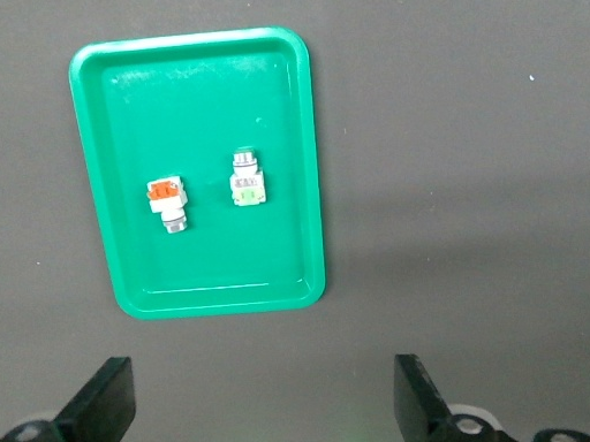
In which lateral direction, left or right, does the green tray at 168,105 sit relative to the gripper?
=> Aligning the TCP with the green tray at 168,105 requires a shift to the left.
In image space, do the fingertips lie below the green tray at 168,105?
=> Yes.
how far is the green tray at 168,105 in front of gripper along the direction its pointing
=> Ignoring sideways offset, the green tray at 168,105 is ahead of the fingertips along the gripper's pointing direction by 0.370 meters.
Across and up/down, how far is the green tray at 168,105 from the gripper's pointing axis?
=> The sideways and vertical offset from the gripper's axis to the green tray at 168,105 is 0.136 meters to the left and 0.160 meters up.
